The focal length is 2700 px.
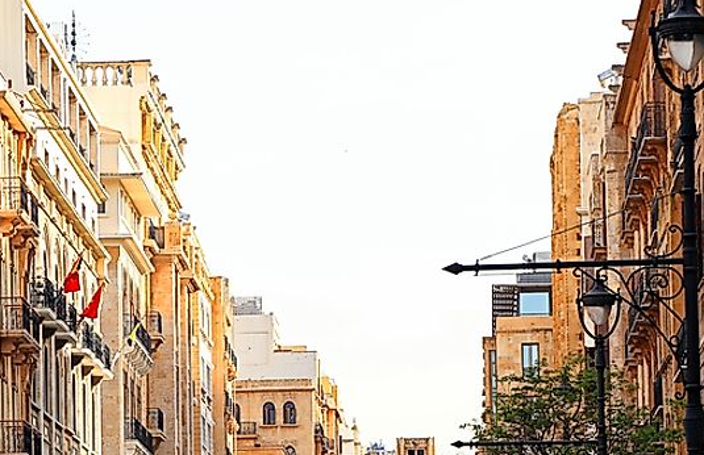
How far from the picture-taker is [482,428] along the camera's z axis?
56657 mm

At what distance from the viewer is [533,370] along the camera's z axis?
70.4 m

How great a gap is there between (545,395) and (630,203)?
49.0 ft

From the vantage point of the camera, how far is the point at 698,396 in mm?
25401

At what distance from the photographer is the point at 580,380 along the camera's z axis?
55799mm

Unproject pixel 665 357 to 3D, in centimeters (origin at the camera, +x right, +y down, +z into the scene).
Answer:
(744, 308, 6449)

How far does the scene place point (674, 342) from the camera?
55.6m

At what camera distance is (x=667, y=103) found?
60.1 m

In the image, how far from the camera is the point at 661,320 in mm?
66015

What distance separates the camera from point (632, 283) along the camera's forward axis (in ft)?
237

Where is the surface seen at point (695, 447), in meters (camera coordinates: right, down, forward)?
(3.13, 2.01, 24.73)

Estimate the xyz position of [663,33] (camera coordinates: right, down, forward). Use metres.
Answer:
(2.67, -1.66, 23.39)

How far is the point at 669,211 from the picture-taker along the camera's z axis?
6113 centimetres
